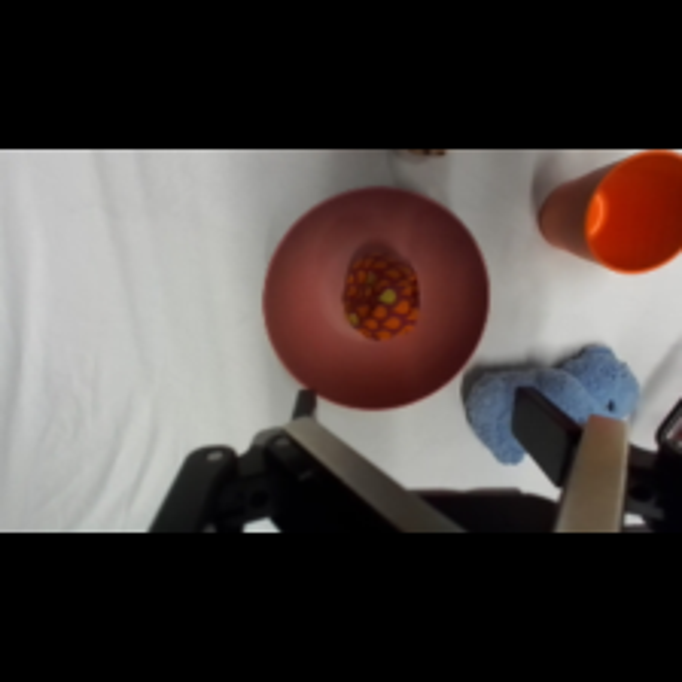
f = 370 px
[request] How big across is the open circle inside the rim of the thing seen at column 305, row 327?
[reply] 6.3 inches
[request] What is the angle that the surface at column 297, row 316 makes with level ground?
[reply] 57 deg
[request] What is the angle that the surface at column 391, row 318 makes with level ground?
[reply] 10 deg
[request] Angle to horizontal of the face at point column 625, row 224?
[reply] 78 deg
